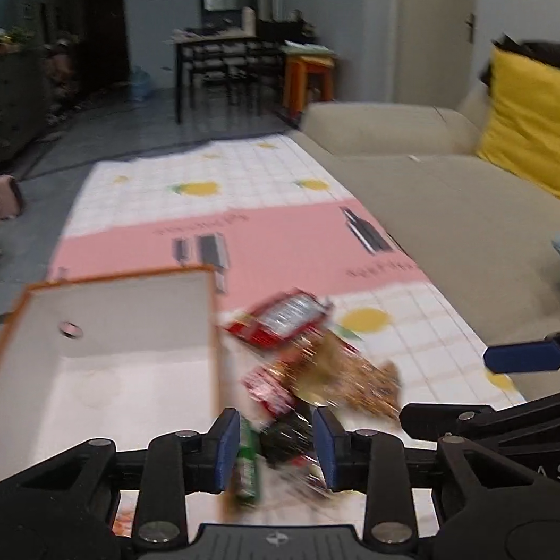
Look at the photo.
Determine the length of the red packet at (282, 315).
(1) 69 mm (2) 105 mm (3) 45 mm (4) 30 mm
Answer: 2
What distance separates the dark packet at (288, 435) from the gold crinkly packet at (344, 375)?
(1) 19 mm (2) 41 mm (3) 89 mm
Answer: 3
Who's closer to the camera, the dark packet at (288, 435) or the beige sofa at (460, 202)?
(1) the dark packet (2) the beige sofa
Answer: 1
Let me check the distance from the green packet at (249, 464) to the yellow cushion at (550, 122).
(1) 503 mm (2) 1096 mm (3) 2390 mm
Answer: 2
